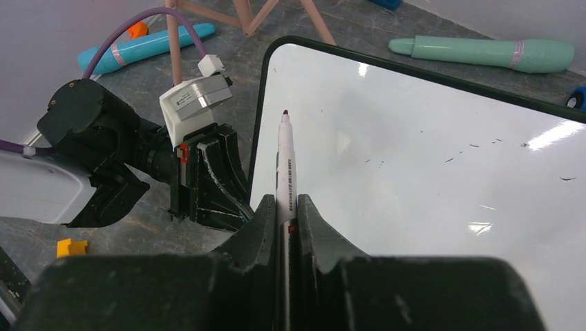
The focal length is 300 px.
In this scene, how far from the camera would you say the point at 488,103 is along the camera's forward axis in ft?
0.606

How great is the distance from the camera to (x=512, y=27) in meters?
0.430

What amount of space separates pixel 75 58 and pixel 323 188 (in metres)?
0.550

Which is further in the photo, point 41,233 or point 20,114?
point 20,114

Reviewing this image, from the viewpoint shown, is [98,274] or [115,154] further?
[115,154]

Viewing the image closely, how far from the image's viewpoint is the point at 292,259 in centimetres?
9.9

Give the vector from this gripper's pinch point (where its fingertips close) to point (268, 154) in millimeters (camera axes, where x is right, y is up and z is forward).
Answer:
(-20, 28, 128)

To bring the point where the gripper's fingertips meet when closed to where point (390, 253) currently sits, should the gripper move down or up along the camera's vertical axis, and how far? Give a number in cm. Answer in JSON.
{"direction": "down", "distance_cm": 5.8}

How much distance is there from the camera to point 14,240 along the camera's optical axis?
17.72 inches

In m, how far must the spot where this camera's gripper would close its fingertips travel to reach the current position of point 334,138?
0.108

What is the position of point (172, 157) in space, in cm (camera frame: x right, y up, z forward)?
(-12.1, 0.9, 30.1)

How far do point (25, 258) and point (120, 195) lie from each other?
0.274 m

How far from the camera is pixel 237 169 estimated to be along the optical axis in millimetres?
317

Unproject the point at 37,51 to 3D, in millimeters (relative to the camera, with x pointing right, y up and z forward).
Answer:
(-421, 192, 490)

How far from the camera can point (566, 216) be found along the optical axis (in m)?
0.188

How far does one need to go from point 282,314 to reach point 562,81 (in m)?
0.542

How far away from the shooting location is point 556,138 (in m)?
0.176

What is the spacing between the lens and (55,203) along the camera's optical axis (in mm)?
264

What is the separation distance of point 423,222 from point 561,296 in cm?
10.0

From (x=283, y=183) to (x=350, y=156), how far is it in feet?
0.394

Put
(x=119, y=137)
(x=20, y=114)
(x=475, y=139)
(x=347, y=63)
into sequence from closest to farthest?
(x=475, y=139), (x=347, y=63), (x=119, y=137), (x=20, y=114)

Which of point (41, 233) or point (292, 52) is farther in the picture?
point (41, 233)

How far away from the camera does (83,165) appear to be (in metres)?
0.275

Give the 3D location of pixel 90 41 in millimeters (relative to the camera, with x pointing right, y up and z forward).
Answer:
(-372, 232, 546)

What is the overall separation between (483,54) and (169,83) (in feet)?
1.620

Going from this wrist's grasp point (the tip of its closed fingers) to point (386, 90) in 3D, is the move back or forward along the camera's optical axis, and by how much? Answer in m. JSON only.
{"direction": "forward", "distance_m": 0.061}

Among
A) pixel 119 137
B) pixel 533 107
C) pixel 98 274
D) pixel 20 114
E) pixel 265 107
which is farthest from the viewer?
pixel 20 114
